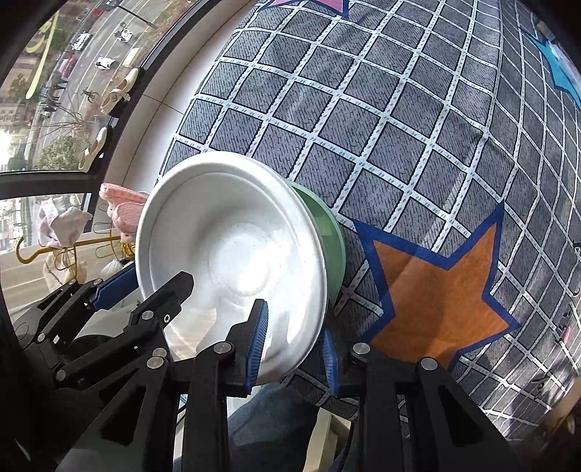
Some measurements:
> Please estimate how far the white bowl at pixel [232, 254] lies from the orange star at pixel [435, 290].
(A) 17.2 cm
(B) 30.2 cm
A
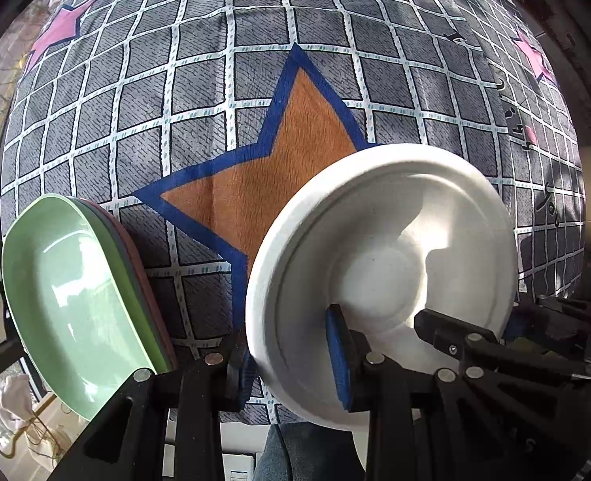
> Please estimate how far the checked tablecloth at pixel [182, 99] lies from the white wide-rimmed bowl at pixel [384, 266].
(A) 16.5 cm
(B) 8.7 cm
A
